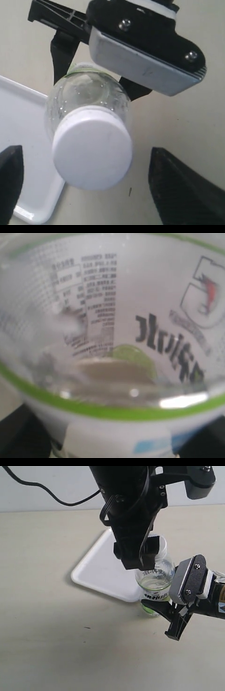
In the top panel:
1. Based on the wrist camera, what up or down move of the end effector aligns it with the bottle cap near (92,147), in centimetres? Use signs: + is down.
-1.3
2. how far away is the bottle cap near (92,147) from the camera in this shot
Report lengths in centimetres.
10.9
